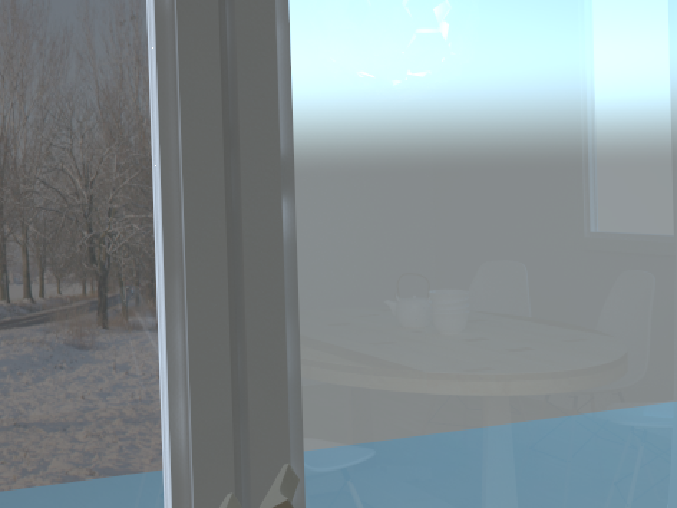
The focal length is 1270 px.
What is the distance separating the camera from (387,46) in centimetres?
208

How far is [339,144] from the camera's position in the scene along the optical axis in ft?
6.74

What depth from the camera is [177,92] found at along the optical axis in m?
1.94

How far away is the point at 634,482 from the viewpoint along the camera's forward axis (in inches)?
90.1

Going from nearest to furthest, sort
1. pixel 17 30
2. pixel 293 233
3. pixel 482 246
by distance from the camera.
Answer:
pixel 17 30 → pixel 293 233 → pixel 482 246

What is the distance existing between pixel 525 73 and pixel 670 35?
12.5 inches

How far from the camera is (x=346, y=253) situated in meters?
2.07

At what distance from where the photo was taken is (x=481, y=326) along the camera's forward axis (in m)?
2.16

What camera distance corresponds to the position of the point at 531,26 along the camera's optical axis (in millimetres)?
2169

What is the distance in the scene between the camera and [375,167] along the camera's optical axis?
6.82 ft

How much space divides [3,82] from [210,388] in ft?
1.76

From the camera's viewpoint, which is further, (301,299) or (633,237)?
(633,237)

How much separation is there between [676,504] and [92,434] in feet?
3.53

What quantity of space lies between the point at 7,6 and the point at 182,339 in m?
0.55

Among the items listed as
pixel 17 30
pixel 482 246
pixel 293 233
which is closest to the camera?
pixel 17 30

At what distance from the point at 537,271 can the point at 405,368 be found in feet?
0.97

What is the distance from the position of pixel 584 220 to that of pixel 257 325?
632 mm

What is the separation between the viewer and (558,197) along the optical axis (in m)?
2.20

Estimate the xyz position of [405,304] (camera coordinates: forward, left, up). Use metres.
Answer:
(2.11, -0.11, -0.08)

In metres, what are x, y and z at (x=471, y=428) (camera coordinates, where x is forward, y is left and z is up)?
(2.16, -0.23, -0.30)

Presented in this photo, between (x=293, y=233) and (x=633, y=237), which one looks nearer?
(x=293, y=233)

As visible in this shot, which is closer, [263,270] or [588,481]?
[263,270]

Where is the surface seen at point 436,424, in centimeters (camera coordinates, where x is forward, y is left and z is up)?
(214, -17, -29)
